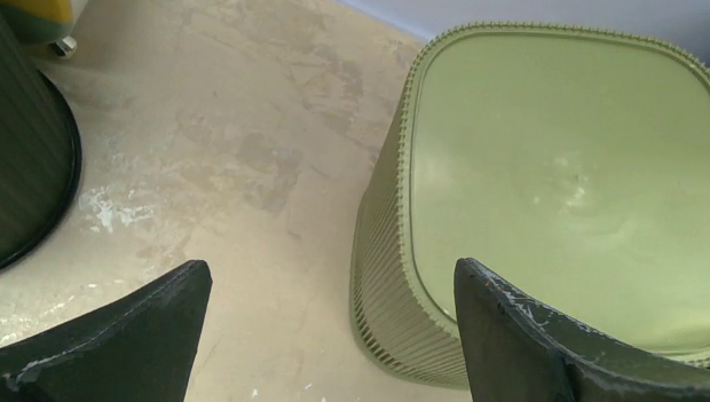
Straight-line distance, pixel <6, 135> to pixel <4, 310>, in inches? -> 7.8
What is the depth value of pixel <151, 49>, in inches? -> 20.9
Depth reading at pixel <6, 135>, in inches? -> 12.2
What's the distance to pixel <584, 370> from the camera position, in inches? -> 2.8
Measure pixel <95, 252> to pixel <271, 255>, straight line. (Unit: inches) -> 6.6
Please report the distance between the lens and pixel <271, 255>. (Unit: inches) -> 20.8
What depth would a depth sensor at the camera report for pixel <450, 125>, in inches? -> 11.1
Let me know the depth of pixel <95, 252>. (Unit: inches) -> 18.3
